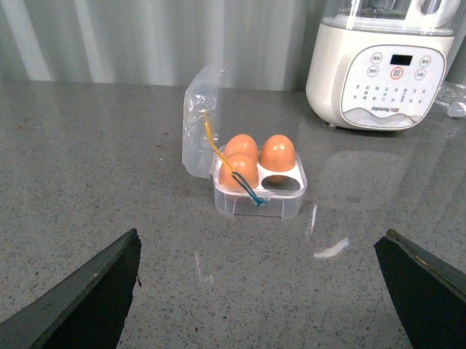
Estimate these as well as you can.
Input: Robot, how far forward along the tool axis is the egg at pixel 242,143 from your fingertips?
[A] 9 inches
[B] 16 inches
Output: [A] 9 inches
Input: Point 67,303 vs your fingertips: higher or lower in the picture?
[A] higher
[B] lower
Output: [B] lower
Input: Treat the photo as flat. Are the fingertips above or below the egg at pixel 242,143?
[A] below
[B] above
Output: [A] below
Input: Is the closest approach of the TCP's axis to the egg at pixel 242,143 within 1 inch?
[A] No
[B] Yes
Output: [A] No
